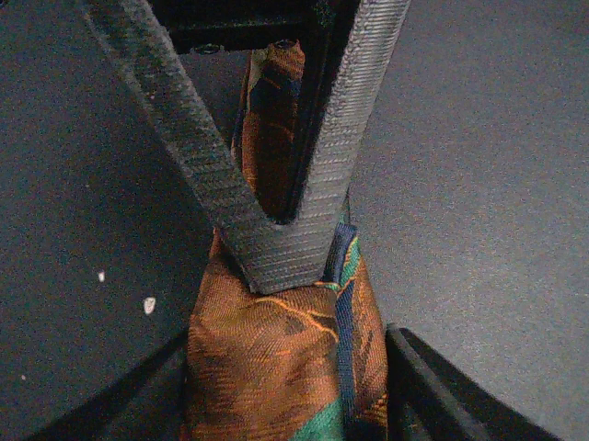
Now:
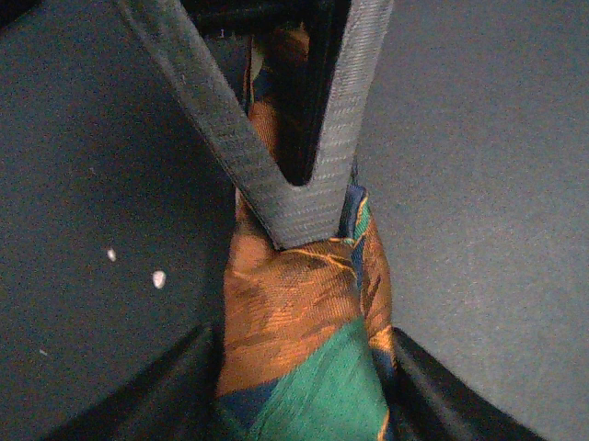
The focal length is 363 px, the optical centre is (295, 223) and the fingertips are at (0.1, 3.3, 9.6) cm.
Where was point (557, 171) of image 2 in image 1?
[564, 212]
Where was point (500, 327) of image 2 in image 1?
[499, 375]
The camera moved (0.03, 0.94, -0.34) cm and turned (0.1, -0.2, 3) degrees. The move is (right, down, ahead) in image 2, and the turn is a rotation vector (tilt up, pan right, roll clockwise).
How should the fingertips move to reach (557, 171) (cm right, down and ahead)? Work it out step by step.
Match in image 1: (564, 212)
Lens distortion: small
Corrected for the turn = (564, 212) rotated by (-0.1, 0.2, -3) degrees = (565, 198)
Disparity in y = 198 - 171 = 27 px
Pixels from centre = 198 - 223 = -25 px
Depth = (focal length · move down - pixels from centre · move ahead) / disparity = (363 · 0.94 - (-25) · (-0.34)) / 27 = (341.22 - 8.5) / 27 = 332.72 / 27 = 12.3 cm
Right of the camera = (x - centre x) · depth / focal length = (557 - 295) · 12.3 / 363 = 8.9 cm
Down from the camera = (y - centre y) · depth / focal length = (171 - 223) · 12.3 / 363 = -1.8 cm
Offset = (right, down, depth) - fingertips = (8.9, -1.8, 12.3) - (0.1, 3.3, 9.6) = (8.8, -5.1, 2.7) cm
Between the fingers? no
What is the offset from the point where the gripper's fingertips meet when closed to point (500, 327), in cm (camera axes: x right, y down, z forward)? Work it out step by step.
Match in image 1: (499, 375)
Lens distortion: small
Corrected for the turn = (499, 375) rotated by (-0.1, 0.2, -3) degrees = (509, 365)
Disparity in y = 365 - 327 = 38 px
Pixels from centre = 365 - 223 = 142 px
Depth = (focal length · move down - pixels from centre · move ahead) / disparity = (363 · 0.94 - 142 · (-0.34)) / 38 = (341.22 - (-48.28)) / 38 = 389.5 / 38 = 10.2 cm
Right of the camera = (x - centre x) · depth / focal length = (500 - 295) · 10.2 / 363 = 5.8 cm
Down from the camera = (y - centre y) · depth / focal length = (327 - 223) · 10.2 / 363 = 2.9 cm
Offset = (right, down, depth) - fingertips = (5.8, 2.9, 10.2) - (0.1, 3.3, 9.6) = (5.7, -0.4, 0.6) cm
Between the fingers? no
